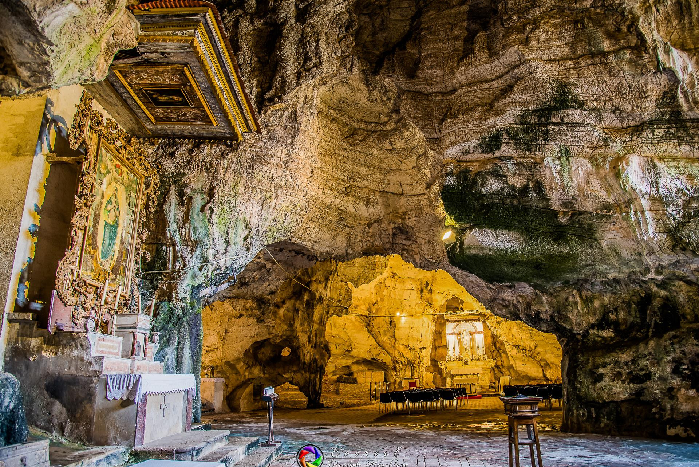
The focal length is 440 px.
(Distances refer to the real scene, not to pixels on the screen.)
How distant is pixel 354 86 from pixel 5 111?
6406 mm

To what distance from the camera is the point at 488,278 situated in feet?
35.8

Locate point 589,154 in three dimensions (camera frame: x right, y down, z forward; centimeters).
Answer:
(465, -153, 849)

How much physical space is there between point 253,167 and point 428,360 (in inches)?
583

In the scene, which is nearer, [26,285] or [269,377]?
[26,285]

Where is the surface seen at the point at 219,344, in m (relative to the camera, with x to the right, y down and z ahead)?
(-4.90, 4.17, 16.56)

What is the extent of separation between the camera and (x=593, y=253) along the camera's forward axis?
934cm

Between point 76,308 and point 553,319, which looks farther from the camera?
point 553,319

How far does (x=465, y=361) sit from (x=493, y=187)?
608 inches

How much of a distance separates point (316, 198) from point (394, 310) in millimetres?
10567

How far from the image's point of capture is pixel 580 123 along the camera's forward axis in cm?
830

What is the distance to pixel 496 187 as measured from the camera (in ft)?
30.5

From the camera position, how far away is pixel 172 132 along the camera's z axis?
825 cm

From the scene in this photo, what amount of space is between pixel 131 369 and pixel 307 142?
625cm

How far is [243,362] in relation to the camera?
57.6 ft

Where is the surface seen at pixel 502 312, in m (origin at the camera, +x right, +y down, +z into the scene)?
(4.30, 2.21, 12.31)

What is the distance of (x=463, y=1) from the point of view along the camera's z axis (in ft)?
27.8

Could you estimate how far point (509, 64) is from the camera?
827cm

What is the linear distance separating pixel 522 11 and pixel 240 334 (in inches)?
553

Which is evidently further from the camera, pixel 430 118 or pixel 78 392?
pixel 430 118

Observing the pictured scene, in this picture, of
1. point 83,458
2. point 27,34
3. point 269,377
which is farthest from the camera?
point 269,377

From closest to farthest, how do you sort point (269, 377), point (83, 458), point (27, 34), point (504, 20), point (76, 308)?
point (27, 34) < point (83, 458) < point (76, 308) < point (504, 20) < point (269, 377)

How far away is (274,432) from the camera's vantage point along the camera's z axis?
9.76 meters
